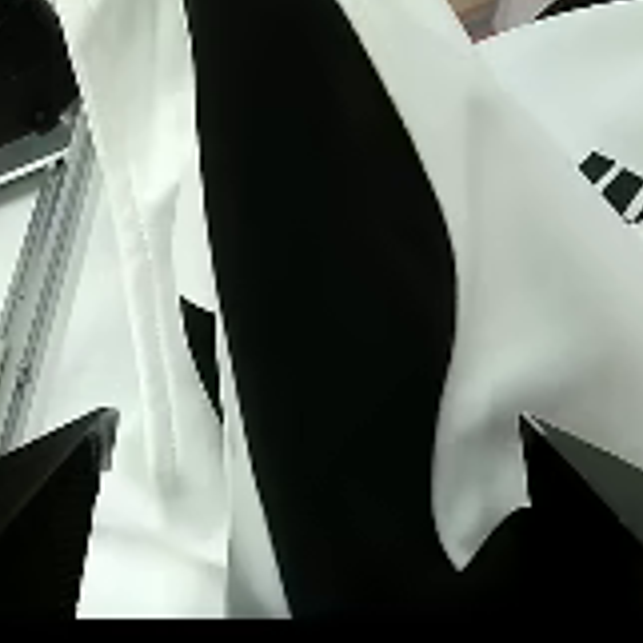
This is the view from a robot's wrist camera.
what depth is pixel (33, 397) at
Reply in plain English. I'd estimate 47.2 centimeters.
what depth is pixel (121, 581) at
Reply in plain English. I'd estimate 36.2 centimeters.
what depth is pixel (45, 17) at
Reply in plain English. I'd estimate 65.4 centimeters.
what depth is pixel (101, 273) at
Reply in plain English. I'd estimate 52.2 centimeters.
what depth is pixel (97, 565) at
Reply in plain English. I'd estimate 37.2 centimeters.
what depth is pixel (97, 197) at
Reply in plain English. I'd estimate 58.4 centimeters.
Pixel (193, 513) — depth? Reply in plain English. Roughly 36.5 centimeters from the viewpoint.
